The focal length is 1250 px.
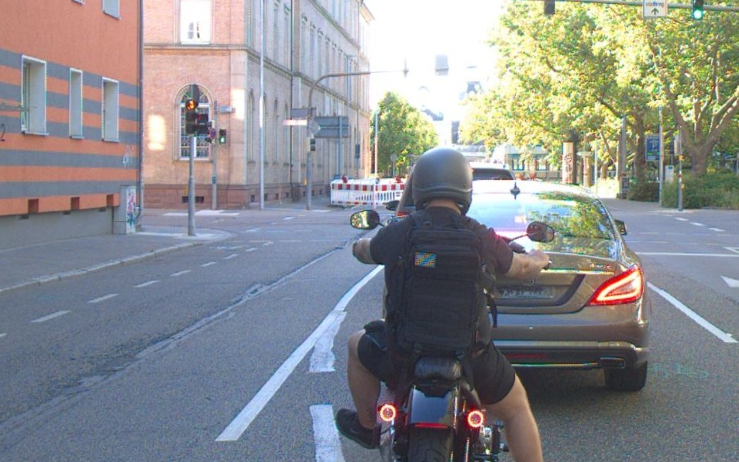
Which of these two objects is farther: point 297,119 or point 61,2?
point 297,119

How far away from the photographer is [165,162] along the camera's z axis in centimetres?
4913

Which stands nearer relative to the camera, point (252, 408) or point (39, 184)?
point (252, 408)

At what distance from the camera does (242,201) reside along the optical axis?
4882 cm

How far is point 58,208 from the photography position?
2591 cm

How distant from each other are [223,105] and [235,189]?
10.3 ft

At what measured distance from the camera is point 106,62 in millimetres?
29009

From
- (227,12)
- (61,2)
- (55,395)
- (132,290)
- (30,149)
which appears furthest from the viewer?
(227,12)

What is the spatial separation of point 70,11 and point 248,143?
74.7 ft

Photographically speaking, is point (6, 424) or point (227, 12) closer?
point (6, 424)

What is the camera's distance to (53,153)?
83.8 feet

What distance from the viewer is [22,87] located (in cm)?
2388

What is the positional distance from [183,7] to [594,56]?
27.5 m

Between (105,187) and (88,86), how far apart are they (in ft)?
7.97

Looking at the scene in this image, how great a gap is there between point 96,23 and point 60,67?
2523 millimetres

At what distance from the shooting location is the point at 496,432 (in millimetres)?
4678

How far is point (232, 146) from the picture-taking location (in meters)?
48.8

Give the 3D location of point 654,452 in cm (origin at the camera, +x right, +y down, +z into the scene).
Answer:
(157, 117, 687)

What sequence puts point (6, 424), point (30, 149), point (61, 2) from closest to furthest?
point (6, 424), point (30, 149), point (61, 2)

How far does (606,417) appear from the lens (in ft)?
25.6

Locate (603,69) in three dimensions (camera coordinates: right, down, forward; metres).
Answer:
(13.30, -8.79, 70.31)

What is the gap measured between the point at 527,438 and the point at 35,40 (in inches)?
835

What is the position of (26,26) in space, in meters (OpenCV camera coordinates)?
(-6.35, -3.64, 23.97)
